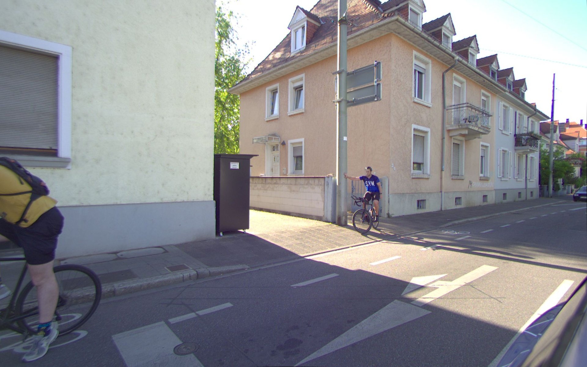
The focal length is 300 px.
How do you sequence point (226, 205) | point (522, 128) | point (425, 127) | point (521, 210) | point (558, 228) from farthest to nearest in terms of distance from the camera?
point (522, 128), point (521, 210), point (425, 127), point (558, 228), point (226, 205)

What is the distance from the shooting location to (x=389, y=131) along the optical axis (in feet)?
39.9

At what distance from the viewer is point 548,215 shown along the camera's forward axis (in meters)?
13.8

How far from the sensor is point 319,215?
33.9ft

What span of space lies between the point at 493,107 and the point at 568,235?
44.5 ft

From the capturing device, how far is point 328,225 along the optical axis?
9.20 meters

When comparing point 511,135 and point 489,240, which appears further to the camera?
point 511,135

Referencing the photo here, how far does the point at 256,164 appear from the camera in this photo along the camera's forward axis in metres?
19.5

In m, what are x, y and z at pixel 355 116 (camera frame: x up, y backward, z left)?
(2.73, -13.45, -2.91)

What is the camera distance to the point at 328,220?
32.7 ft

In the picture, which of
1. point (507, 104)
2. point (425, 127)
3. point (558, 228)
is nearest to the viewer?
point (558, 228)

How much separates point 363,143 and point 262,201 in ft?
16.2

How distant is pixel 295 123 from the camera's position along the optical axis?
54.1 ft

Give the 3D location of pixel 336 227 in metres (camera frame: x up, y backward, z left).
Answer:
(-1.35, -8.93, -1.38)

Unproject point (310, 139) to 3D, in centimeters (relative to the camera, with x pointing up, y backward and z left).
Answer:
(202, -1558, -108)

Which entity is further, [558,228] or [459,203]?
[459,203]

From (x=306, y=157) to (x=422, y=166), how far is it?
562 centimetres

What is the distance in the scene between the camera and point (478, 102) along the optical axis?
17999 millimetres

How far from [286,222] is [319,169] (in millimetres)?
6089

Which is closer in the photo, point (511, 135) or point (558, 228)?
point (558, 228)

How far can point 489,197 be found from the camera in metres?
19.5

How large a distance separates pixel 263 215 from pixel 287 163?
6310 millimetres

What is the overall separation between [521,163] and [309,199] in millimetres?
23237
